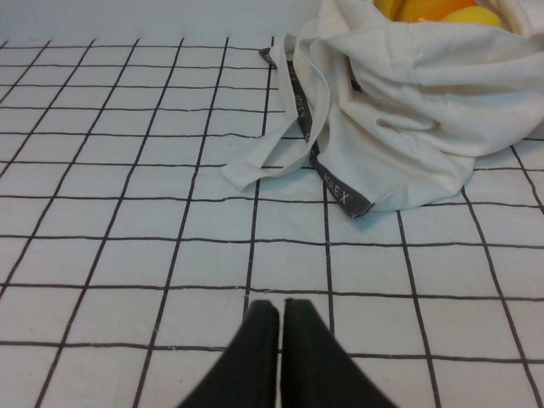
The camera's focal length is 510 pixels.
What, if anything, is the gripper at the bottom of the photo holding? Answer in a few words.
Nothing
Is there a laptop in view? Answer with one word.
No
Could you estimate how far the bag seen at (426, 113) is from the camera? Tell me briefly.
35.6cm from the camera.
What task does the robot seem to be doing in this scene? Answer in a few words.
Approaching a cloth item, perhaps to handle it
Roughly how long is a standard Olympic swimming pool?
An Olympic swimming pool is 50 metres long.
